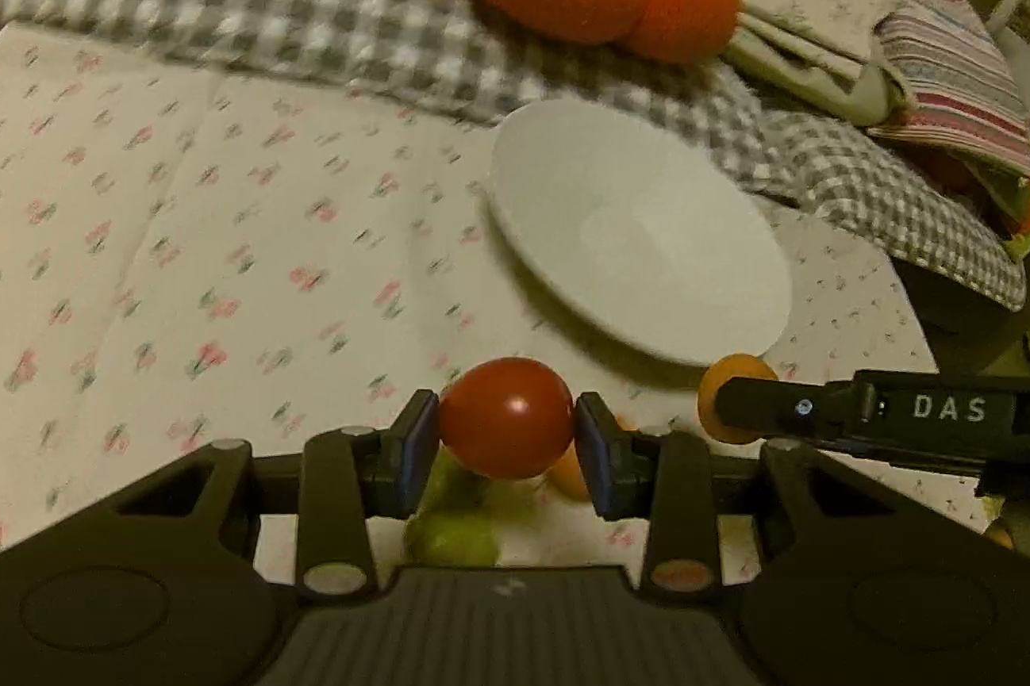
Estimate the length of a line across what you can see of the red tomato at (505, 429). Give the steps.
Physical size ≈ 3.2 cm
Endpoints: (505, 358), (505, 478)
Size in pixels = 478 − 358 = 120 px
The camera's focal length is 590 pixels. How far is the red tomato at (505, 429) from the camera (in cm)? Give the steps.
Distance from the camera = focal length × physical size / size in pixels = 590 × 3.2 / 120 = 15.7 cm
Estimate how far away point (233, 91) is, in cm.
33.9
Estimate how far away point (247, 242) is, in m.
0.275
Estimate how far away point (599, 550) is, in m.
0.237
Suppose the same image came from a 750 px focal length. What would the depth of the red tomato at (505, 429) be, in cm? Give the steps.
Distance from the camera = focal length × physical size / size in pixels = 750 × 3.2 / 120 = 20.0 cm
